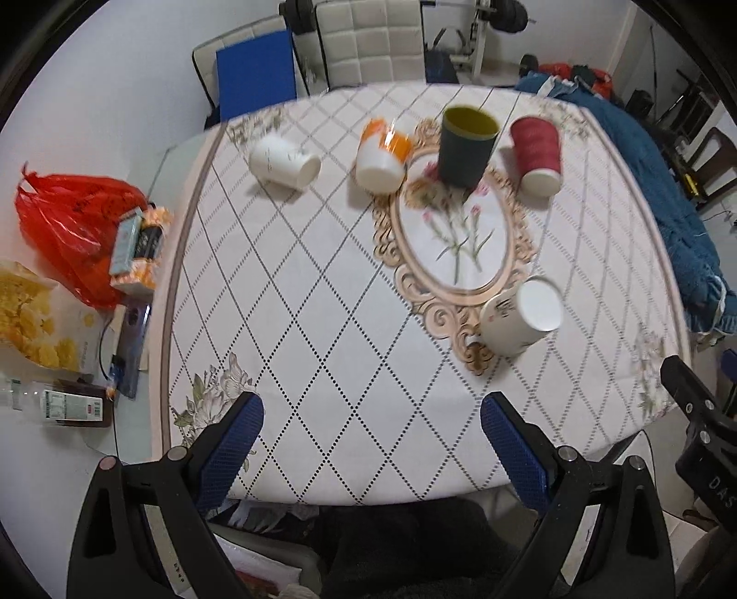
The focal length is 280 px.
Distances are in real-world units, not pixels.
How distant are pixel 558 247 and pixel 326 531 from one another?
98.8 cm

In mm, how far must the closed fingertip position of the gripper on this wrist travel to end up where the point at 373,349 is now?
180

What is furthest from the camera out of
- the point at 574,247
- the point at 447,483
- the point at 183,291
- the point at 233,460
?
the point at 183,291

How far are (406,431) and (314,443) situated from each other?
102 millimetres

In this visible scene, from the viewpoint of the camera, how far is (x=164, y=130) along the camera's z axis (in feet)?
1.94

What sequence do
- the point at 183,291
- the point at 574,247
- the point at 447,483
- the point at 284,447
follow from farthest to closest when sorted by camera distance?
the point at 183,291 > the point at 574,247 > the point at 284,447 > the point at 447,483

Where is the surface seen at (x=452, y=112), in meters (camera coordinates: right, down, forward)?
(0.102, -0.249, 0.277)

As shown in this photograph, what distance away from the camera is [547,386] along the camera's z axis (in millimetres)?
279

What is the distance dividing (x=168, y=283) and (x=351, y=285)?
0.970 feet

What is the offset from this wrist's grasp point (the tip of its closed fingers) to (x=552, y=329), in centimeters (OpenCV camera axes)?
(16.2, -2.0, 8.3)

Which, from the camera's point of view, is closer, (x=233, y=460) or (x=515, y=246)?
(x=233, y=460)

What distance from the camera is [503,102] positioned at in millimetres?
414

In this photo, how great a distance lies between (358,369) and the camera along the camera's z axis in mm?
306

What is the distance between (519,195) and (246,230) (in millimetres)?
404

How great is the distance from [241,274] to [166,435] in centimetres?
26.2

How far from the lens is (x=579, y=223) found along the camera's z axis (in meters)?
0.33

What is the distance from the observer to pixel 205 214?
390 millimetres

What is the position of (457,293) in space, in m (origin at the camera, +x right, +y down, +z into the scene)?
(0.102, -0.023, 0.319)

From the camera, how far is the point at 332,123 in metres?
0.42

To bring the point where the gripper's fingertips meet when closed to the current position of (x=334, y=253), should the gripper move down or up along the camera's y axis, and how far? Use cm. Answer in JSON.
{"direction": "up", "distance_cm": 10.8}

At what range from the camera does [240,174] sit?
1.333ft

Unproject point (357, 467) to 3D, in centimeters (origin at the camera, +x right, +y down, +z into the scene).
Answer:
(-1.4, 16.9, 27.6)

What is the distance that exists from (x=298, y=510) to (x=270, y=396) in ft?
2.54

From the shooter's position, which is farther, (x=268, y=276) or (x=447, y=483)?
(x=268, y=276)

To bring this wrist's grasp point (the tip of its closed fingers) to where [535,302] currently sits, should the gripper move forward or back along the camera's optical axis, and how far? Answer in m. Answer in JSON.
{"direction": "forward", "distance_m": 0.092}

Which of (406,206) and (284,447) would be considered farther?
(406,206)

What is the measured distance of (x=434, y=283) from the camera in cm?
32.5
